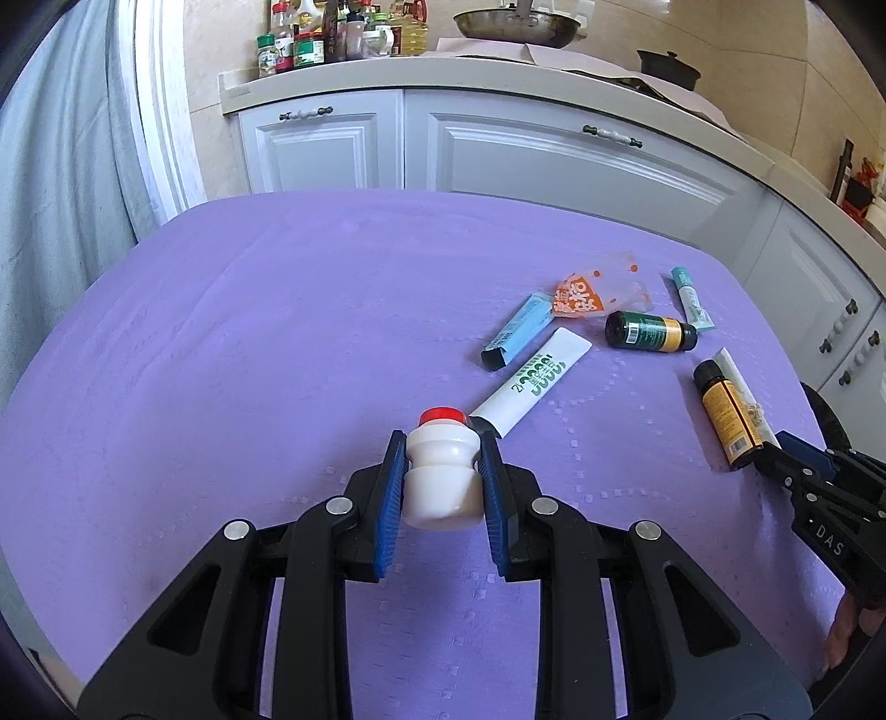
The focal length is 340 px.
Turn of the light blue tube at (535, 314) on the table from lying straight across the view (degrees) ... 56°
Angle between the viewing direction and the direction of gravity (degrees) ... 42°
